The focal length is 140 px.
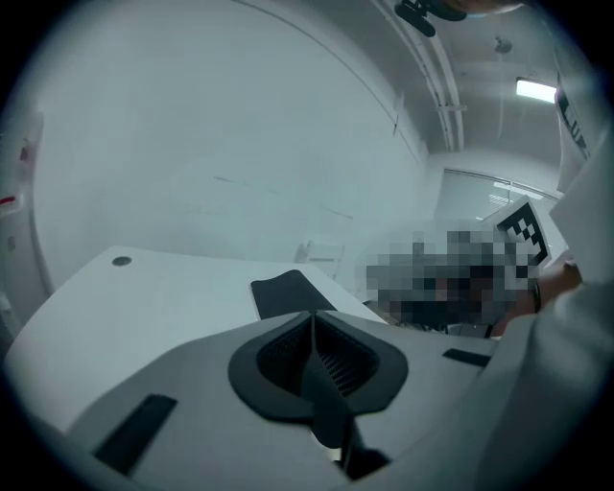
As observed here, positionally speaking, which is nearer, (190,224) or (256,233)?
(190,224)

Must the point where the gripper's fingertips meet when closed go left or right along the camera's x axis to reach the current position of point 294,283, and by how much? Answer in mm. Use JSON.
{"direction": "left", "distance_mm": 63}

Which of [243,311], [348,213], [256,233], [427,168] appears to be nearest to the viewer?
[243,311]

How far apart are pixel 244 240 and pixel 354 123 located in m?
1.096

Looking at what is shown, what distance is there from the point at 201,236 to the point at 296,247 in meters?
0.536

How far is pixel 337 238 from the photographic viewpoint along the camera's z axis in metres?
1.094

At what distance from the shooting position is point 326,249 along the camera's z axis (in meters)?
1.016

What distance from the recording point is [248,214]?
0.683 metres

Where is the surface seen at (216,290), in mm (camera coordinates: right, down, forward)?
(-268, 134, 365)

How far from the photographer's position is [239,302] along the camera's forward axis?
0.350 meters

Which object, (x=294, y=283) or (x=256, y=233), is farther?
(x=256, y=233)

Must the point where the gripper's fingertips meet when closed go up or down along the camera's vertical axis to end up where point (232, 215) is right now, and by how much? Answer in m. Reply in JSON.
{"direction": "up", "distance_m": 0.189}

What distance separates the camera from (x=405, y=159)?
1.354 meters

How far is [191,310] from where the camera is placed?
0.261 metres

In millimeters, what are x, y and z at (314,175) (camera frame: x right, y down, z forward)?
(28, -414, 822)

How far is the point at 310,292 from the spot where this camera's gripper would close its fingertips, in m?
0.374

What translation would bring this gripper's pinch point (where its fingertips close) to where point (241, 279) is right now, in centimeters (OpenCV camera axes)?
(-24.3, 7.1, 35.4)

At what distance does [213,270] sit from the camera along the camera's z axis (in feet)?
1.483

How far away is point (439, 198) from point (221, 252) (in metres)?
2.875

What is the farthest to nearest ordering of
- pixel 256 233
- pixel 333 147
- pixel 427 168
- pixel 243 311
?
pixel 427 168, pixel 333 147, pixel 256 233, pixel 243 311

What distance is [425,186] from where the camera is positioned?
1.888 m

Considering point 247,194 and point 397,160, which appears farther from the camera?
point 397,160

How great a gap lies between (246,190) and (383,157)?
1222 mm

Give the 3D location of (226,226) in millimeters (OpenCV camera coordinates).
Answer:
(-396, -81, 636)

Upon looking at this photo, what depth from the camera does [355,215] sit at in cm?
113.6

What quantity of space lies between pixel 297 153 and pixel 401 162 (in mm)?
1304

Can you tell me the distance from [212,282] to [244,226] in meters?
0.360
